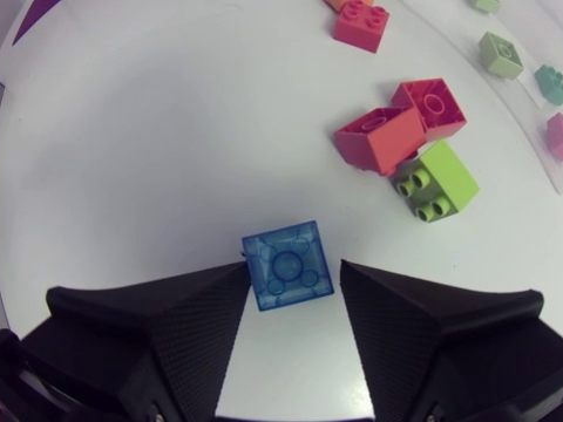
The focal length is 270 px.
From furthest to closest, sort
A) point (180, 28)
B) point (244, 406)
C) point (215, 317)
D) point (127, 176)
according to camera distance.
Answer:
1. point (180, 28)
2. point (127, 176)
3. point (244, 406)
4. point (215, 317)

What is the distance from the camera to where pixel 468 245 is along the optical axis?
12.5 cm

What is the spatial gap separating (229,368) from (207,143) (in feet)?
0.399

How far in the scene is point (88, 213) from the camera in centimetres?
13.7

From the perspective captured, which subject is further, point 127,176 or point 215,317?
point 127,176

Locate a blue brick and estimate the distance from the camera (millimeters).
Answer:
(285, 266), 106 millimeters

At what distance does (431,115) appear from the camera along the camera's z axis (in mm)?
120

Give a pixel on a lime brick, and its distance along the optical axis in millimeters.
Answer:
[439,185], 102 millimeters

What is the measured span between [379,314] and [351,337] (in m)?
0.049

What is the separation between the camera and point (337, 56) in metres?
0.151

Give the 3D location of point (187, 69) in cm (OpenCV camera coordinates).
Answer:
(-6.5, -9.4, 15.4)

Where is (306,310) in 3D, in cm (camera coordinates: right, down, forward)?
(1.2, 4.8, 12.3)

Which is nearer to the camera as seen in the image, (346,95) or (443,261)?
(443,261)

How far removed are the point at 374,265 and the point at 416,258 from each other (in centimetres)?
2.4

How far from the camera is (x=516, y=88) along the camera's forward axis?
14.5 centimetres

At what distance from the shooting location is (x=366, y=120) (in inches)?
4.98

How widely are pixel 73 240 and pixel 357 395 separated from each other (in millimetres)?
192

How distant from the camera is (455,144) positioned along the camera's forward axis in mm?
137

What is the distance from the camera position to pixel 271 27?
6.26 inches
